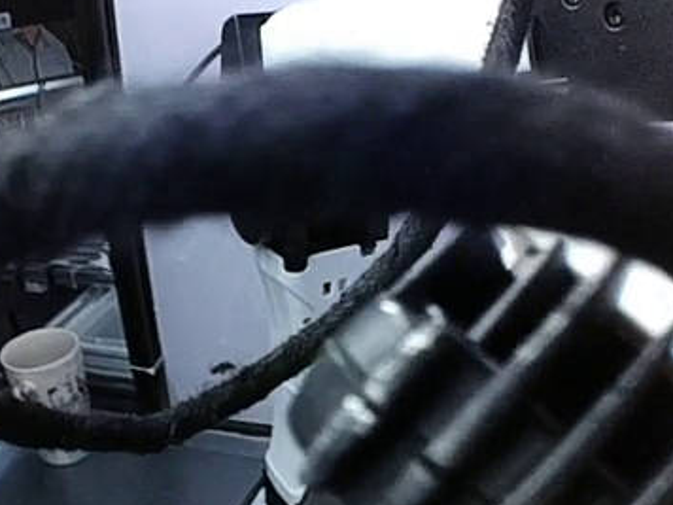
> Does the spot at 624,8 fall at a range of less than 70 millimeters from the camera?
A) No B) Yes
A) No
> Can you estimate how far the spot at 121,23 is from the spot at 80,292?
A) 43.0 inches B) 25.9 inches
B) 25.9 inches
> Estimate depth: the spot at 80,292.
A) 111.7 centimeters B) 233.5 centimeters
A) 111.7 centimeters
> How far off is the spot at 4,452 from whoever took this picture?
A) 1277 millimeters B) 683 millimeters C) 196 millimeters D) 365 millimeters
B) 683 millimeters
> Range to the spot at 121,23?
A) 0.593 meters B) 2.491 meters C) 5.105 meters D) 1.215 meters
A) 0.593 meters
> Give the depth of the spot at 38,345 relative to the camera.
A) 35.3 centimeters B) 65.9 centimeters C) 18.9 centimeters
B) 65.9 centimeters
